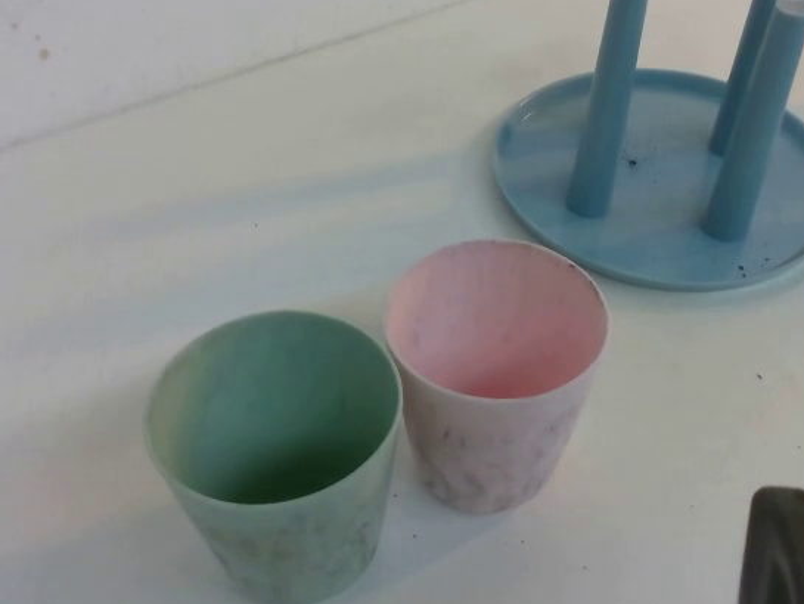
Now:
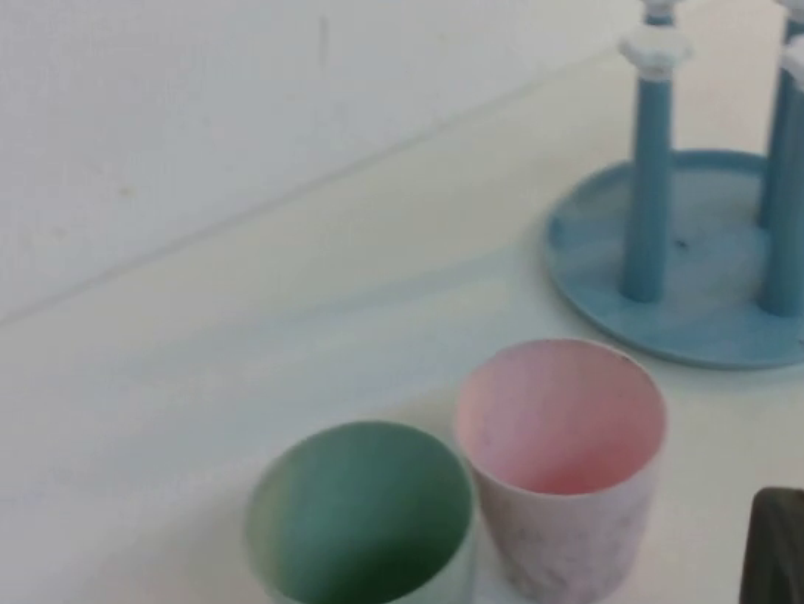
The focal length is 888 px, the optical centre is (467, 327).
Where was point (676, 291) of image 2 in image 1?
[622, 209]
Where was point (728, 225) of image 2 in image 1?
[680, 146]
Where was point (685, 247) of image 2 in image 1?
[635, 166]
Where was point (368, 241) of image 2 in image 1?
[306, 128]
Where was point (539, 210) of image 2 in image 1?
[489, 113]
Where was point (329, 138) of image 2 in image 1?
[272, 12]
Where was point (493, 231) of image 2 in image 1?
[440, 130]
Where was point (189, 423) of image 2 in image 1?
[99, 301]
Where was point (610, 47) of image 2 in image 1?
out of view
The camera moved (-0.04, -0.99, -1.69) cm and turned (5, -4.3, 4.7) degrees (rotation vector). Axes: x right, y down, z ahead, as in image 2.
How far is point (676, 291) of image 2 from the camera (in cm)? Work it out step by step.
Match in image 1: (622, 209)
Lens distortion: small
Corrected for the turn = (622, 209) rotated by (-5, 4.3, -4.7) degrees = (683, 271)
Shift in y = 271 - 291 = -20 px
Pixels from centre = 271 - 327 = -56 px
Depth = (focal length × move down - pixels from centre × move ahead) / shift = (888 × (-0.99) - (-56) × (-1.69)) / (-20) = (-879.12 - 94.64) / (-20) = -973.76 / (-20) = 48.7 cm
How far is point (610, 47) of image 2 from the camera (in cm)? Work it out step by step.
Match in image 1: out of view, so can't triangulate
Estimated depth ≈ 68.3 cm
